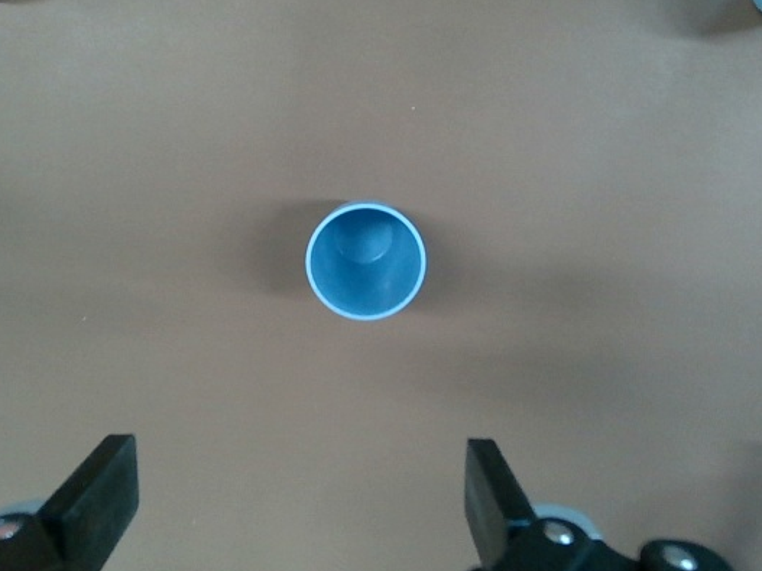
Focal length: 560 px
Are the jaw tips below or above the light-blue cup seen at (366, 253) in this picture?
below

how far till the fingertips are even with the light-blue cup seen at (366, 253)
0.313 m

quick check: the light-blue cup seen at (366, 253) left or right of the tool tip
right

